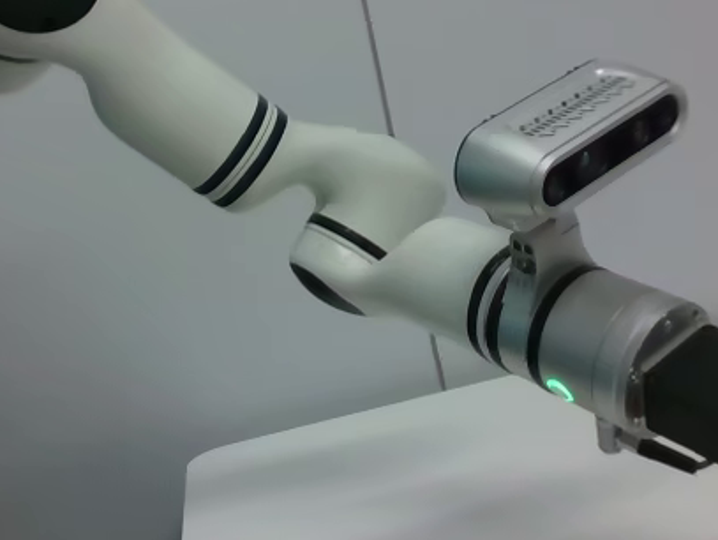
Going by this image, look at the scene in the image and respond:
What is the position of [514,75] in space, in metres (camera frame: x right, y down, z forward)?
(0.128, -0.161, 0.884)

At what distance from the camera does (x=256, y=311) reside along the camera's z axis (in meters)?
0.896

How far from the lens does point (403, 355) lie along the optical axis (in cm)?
91.7

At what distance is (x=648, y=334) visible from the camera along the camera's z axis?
0.474 m

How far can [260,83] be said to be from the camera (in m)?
0.864

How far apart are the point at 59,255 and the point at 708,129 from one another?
0.550 meters

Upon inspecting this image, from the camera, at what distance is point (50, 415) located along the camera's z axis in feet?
2.953

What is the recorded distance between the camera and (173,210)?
0.871 metres

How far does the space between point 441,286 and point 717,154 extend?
18.05 inches

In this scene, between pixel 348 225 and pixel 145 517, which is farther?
pixel 145 517

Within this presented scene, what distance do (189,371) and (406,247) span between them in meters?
0.383

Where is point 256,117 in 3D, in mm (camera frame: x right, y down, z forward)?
(-56, -83, 575)

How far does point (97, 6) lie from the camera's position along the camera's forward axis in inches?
20.71

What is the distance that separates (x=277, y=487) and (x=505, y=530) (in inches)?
7.85

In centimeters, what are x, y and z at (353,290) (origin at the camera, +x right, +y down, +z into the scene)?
(-0.3, 1.1, 58.8)

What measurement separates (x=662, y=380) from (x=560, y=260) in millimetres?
71

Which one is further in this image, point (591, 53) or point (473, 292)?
point (591, 53)

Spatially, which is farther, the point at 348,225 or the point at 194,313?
the point at 194,313

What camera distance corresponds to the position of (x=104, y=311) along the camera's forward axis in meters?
0.884

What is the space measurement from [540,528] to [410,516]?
3.53 inches

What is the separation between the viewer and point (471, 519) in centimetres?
67.6
